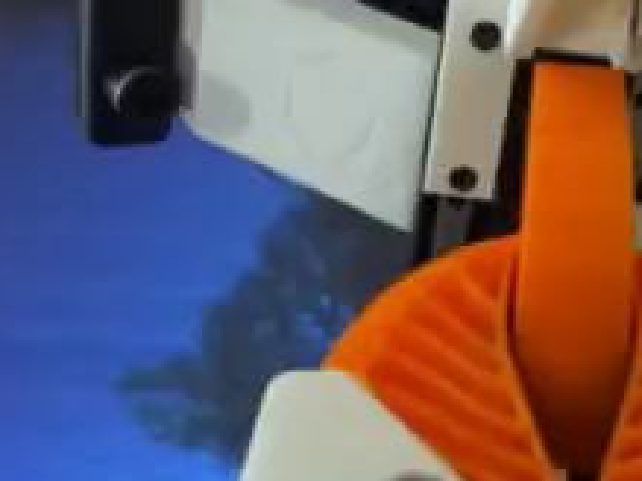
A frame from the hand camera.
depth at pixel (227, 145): 0.35 m
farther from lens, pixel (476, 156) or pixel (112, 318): pixel (112, 318)
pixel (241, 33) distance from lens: 0.33 m
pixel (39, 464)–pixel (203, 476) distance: 0.31 m
